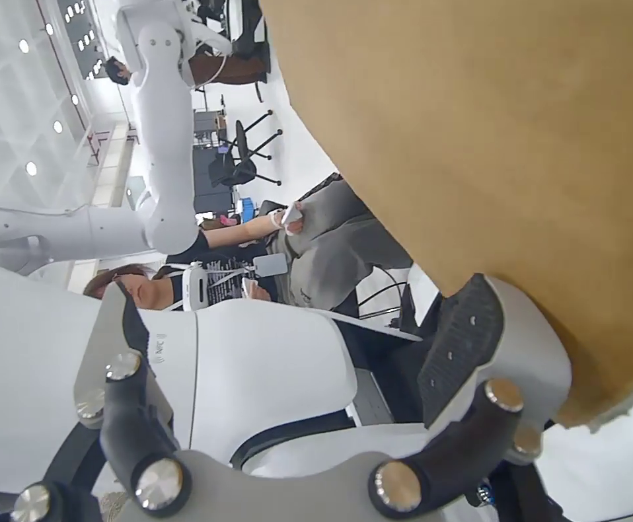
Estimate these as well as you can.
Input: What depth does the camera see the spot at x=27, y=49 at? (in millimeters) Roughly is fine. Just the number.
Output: 4415
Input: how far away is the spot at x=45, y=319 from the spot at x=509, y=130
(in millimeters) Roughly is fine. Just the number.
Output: 416
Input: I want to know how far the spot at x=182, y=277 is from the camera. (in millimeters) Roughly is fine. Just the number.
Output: 1100
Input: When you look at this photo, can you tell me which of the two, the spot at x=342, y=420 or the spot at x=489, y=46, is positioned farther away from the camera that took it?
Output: spot at x=342, y=420
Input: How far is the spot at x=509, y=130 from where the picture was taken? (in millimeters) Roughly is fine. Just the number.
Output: 76
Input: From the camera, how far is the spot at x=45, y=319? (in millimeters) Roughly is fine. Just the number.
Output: 304
